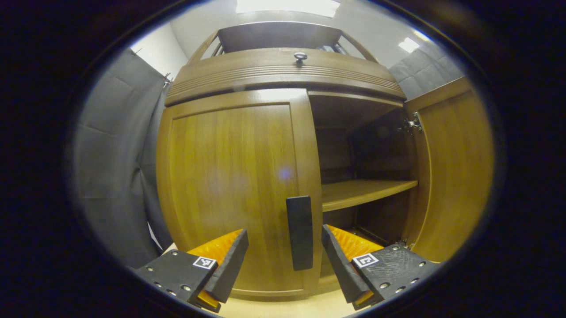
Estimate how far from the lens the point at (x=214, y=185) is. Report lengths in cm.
Depth: 15.9 cm.
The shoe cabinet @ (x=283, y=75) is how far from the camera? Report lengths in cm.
The shoe cabinet @ (x=283, y=75) sits about 18.4 cm away.
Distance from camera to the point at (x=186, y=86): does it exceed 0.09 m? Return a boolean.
True
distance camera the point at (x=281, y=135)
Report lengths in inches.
Depth: 6.7 in.
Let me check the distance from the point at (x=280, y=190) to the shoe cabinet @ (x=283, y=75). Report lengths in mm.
Around 192 mm.
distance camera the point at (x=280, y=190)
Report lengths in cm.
The point at (x=280, y=190) sits about 16.3 cm away.
